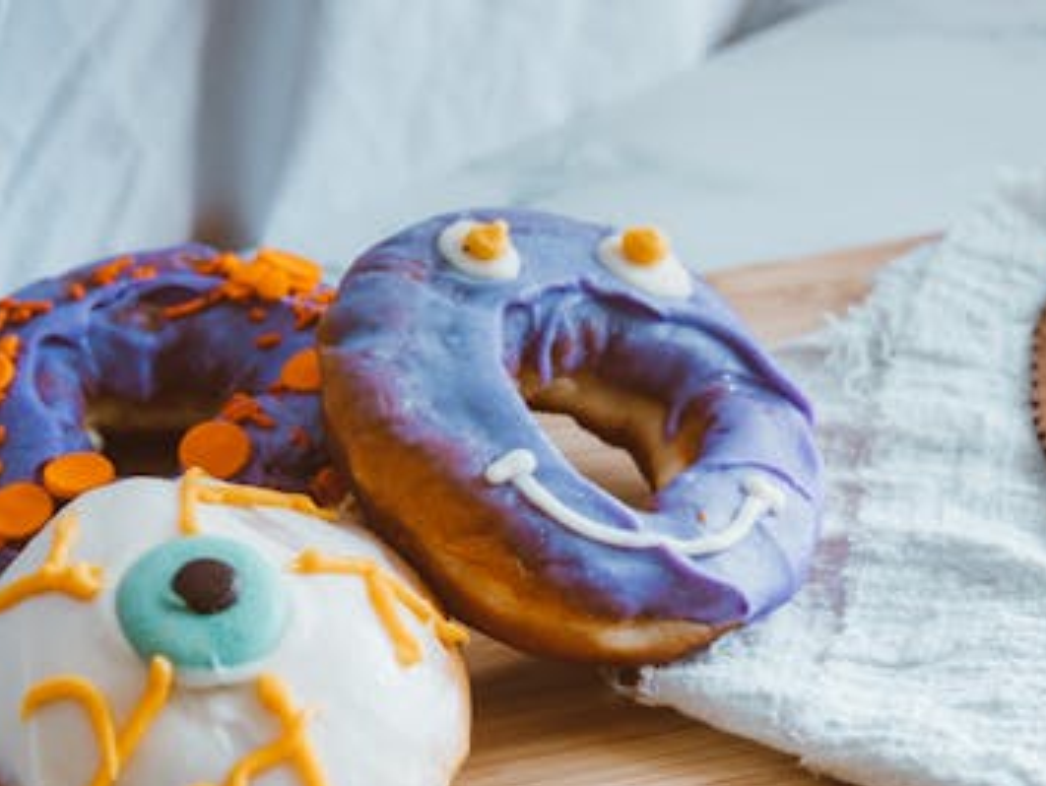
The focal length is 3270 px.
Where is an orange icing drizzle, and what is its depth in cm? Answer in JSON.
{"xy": [388, 601], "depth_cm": 58.3}
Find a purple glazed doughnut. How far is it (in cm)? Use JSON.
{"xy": [621, 382], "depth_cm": 65.5}
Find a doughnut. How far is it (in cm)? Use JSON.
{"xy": [217, 707], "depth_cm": 56.1}
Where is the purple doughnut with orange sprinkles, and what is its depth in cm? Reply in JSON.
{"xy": [113, 379], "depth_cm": 66.8}
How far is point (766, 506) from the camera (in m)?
0.621
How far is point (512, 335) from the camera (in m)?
0.637
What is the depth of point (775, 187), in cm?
79.8
